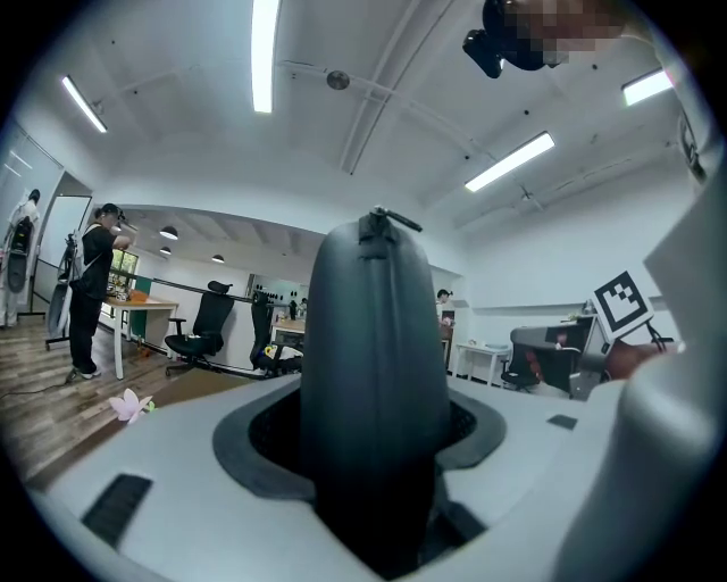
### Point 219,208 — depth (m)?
1.930 meters.

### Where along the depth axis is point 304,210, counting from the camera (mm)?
2351 millimeters.

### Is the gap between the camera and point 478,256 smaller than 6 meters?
Yes.

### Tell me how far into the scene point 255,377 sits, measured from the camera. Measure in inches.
70.5 inches.

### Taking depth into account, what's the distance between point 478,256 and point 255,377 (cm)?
432.1 centimeters.

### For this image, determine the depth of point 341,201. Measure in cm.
254.3 centimeters.

